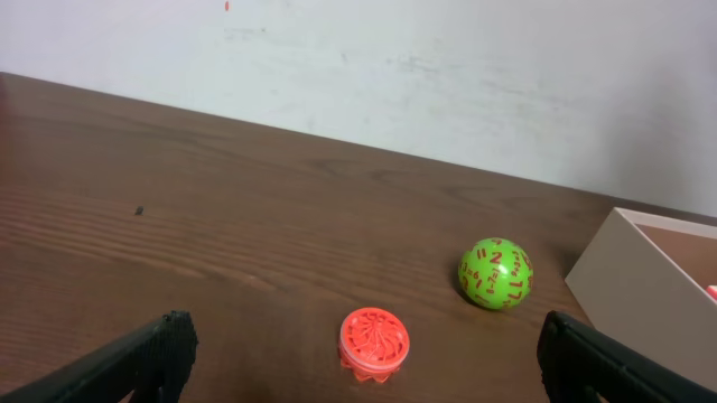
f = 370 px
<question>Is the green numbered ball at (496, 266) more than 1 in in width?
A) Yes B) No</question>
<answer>A</answer>
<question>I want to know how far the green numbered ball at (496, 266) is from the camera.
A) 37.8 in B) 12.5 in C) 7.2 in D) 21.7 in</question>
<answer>B</answer>
